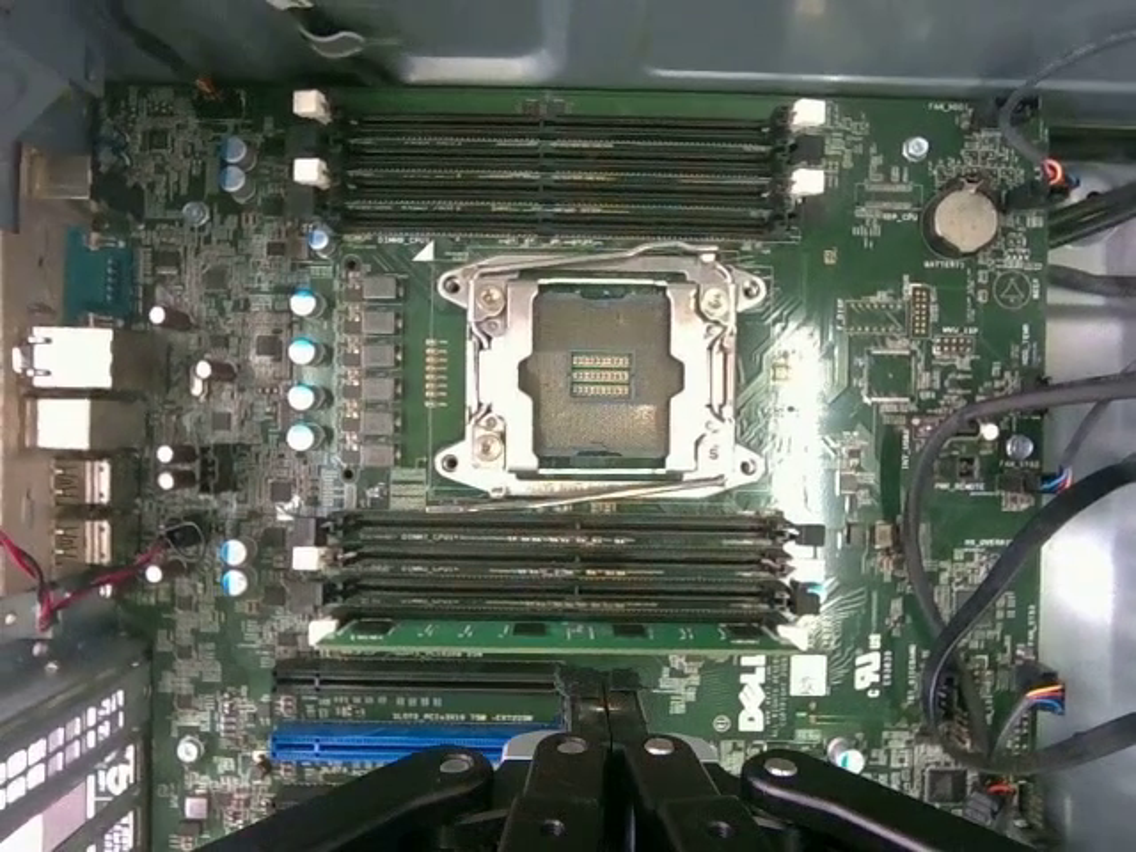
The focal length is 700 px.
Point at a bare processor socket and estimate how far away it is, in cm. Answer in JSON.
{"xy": [602, 378], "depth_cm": 22.2}
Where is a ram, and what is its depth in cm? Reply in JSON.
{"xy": [561, 629], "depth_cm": 21.1}
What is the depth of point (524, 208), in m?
0.22
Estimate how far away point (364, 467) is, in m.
0.22
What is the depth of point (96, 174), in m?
0.20
